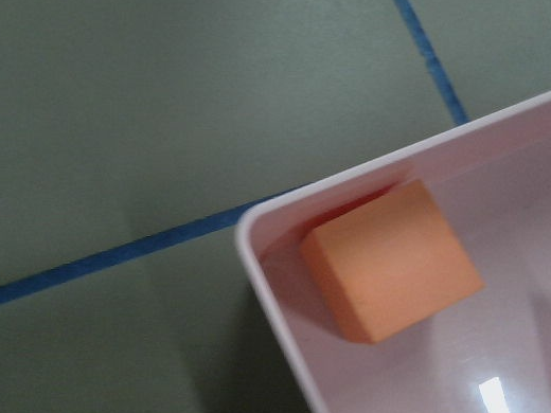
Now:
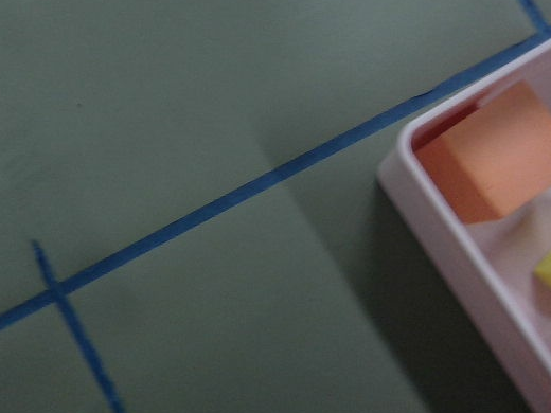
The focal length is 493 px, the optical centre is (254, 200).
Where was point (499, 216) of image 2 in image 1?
[372, 341]
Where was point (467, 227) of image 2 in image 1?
[352, 346]
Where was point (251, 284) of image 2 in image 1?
[76, 380]
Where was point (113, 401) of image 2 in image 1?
out of view
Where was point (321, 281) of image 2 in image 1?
[164, 389]
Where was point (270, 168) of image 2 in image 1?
[130, 240]
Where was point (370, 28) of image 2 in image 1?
[274, 100]
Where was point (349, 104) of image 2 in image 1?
[236, 179]
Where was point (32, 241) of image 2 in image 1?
out of view
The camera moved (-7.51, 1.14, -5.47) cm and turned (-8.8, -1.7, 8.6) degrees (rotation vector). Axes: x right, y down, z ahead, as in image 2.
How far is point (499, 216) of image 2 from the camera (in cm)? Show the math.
Same point in image 1: (372, 341)
Lens distortion: small
With the camera's turn undone = (372, 341) rotated by (8.8, 1.7, -8.6) degrees = (398, 243)
Shift in x = 398 - 499 = -101 px
Pixels from centre = 398 - 254 = 144 px
Depth = (focal length * move right - pixels from centre * move ahead) / shift = (493 * (-7.51) - 144 * (-5.47)) / (-101) = (-3702.43 - (-787.68)) / (-101) = -2914.75 / (-101) = 28.9 cm
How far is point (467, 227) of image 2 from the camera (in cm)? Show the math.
Same point in image 1: (352, 346)
Lens distortion: small
With the camera's turn undone = (352, 346) rotated by (8.8, 1.7, -8.6) degrees = (379, 251)
Shift in x = 379 - 467 = -88 px
Pixels from centre = 379 - 254 = 125 px
Depth = (focal length * move right - pixels from centre * move ahead) / shift = (493 * (-7.51) - 125 * (-5.47)) / (-88) = (-3702.43 - (-683.75)) / (-88) = -3018.68 / (-88) = 34.3 cm
